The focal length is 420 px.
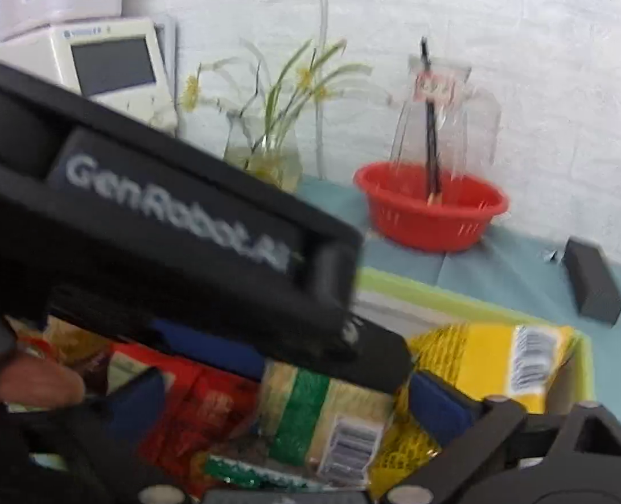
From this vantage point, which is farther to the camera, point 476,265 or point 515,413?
point 476,265

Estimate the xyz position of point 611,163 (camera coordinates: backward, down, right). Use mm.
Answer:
(-446, -120, 396)

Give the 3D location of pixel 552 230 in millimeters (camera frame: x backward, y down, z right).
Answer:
(-517, -33, 335)

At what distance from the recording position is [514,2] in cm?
43.0

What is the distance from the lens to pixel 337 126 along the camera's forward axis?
62.0cm

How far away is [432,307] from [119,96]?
620mm

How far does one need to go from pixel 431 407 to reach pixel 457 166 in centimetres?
42.4

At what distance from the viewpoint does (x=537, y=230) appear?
0.528 m

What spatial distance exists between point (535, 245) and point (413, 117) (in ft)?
0.767

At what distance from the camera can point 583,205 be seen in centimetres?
48.4

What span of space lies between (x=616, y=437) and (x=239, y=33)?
713 mm

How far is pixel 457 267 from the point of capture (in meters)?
0.435

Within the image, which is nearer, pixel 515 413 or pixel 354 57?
pixel 515 413

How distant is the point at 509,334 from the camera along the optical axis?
0.167 metres

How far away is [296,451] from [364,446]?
23 millimetres

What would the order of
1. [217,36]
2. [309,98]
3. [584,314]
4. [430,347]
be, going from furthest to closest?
[217,36] > [309,98] > [584,314] > [430,347]

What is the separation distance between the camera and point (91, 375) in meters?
0.171

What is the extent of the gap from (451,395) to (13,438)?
0.106 m

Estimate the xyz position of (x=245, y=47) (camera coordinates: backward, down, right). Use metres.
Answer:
(-0.634, -0.338, -0.104)

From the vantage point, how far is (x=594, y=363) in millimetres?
296

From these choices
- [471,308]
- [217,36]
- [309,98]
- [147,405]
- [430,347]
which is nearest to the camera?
[147,405]

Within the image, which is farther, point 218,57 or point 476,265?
point 218,57

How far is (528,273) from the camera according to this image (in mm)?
435
